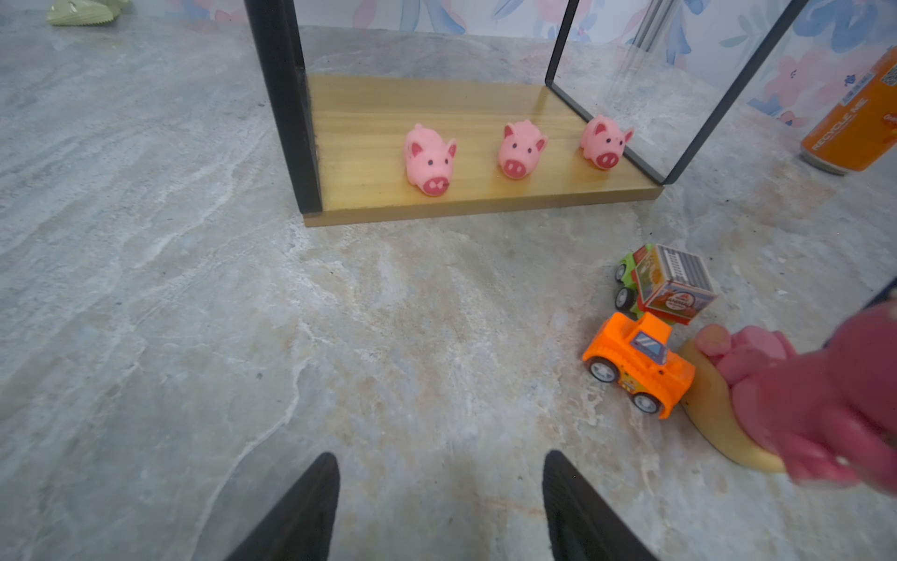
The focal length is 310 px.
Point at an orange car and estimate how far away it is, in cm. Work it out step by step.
Location: (627, 357)
Edges: (624, 387), (668, 324)
Apparent span = √((668 − 624)² + (387 − 324)²) = 77 px
Actual span ≈ 3.4 cm
Distance = focal length × actual span / apparent span = 310 × 3.4 / 77 = 13.7 cm
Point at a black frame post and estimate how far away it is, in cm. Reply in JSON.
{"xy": [285, 47], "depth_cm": 12.5}
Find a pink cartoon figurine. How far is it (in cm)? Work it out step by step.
Location: (428, 153)
Edges: (423, 192), (432, 130)
Apparent span = √((432 − 423)² + (192 − 130)²) = 63 px
Actual span ≈ 4.1 cm
Distance = focal length × actual span / apparent span = 310 × 4.1 / 63 = 20.2 cm
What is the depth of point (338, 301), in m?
0.166
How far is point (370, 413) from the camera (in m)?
0.134
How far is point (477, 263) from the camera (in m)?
0.198
